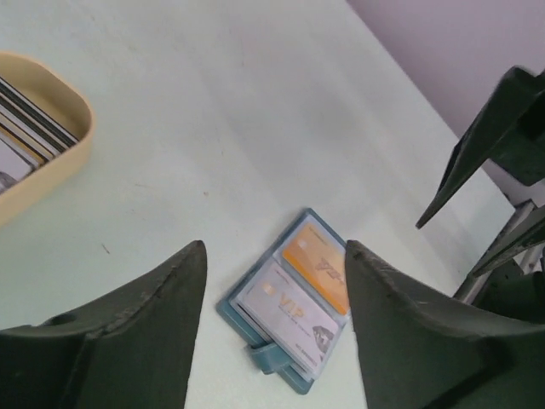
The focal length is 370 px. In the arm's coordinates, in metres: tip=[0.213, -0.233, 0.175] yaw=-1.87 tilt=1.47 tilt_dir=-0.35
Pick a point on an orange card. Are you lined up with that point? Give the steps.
Orange card: at (312, 253)
Spot straight below the gripper: (171, 338)
Gap right in the picture ≈ 0.121 m
Gap up in the picture ≈ 0.093 m
Picture right, in the arm's axes = (cos(yaw), sin(yaw)) = (cos(-1.87), sin(-1.87)) = (-0.295, -0.956)
Picture up, in the arm's axes = (-sin(yaw), cos(yaw)) = (0.956, -0.295)
Move = gap right · picture right + gap up · picture up = 0.121 · (-0.295, -0.956) + 0.093 · (0.956, -0.295) = (0.053, -0.143) m
New position = tip + move = (0.213, -0.233) + (0.053, -0.143) = (0.266, -0.376) m
Distance to move = √(0.053² + (-0.143)²) = 0.153 m
Lined up (within 0.02 m)? 0.153 ≥ 0.02, so no
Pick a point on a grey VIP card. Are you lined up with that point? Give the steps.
Grey VIP card: at (278, 302)
Spot straight below the gripper: (171, 338)
Gap right in the picture ≈ 0.082 m
Gap up in the picture ≈ 0.037 m
Picture right, in the arm's axes = (cos(yaw), sin(yaw)) = (cos(-1.87), sin(-1.87)) = (-0.295, -0.956)
Picture up, in the arm's axes = (-sin(yaw), cos(yaw)) = (0.956, -0.295)
Move = gap right · picture right + gap up · picture up = 0.082 · (-0.295, -0.956) + 0.037 · (0.956, -0.295) = (0.011, -0.089) m
New position = tip + move = (0.213, -0.233) + (0.011, -0.089) = (0.224, -0.322) m
Distance to move = √(0.011² + (-0.089)²) = 0.090 m
Lined up (within 0.02 m)? 0.090 ≥ 0.02, so no
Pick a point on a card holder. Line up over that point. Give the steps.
Card holder: at (31, 78)
Spot straight below the gripper: (171, 338)
Gap right in the picture ≈ -0.148 m
Gap up in the picture ≈ 0.174 m
Picture right, in the arm's axes = (cos(yaw), sin(yaw)) = (cos(-1.87), sin(-1.87)) = (-0.295, -0.956)
Picture up, in the arm's axes = (-sin(yaw), cos(yaw)) = (0.956, -0.295)
Move = gap right · picture right + gap up · picture up = -0.148 · (-0.295, -0.956) + 0.174 · (0.956, -0.295) = (0.210, 0.090) m
New position = tip + move = (0.213, -0.233) + (0.210, 0.090) = (0.423, -0.143) m
Distance to move = √(0.210² + 0.090²) = 0.228 m
Lined up to begin with (within 0.02 m)? 0.228 ≥ 0.02, so no
